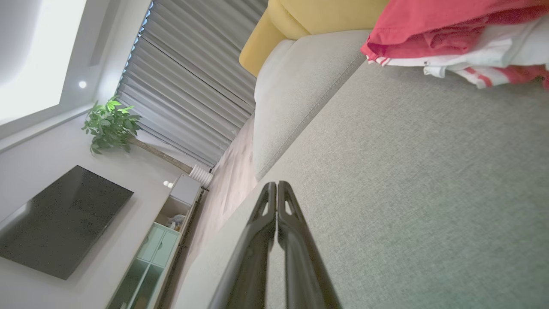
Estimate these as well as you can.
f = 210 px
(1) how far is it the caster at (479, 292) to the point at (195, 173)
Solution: I can't answer that: there isn't a caster in the photo.
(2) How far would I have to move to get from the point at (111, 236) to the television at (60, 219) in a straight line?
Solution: roughly 0.48 metres
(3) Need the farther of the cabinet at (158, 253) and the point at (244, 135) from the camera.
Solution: the point at (244, 135)
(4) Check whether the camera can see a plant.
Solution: yes
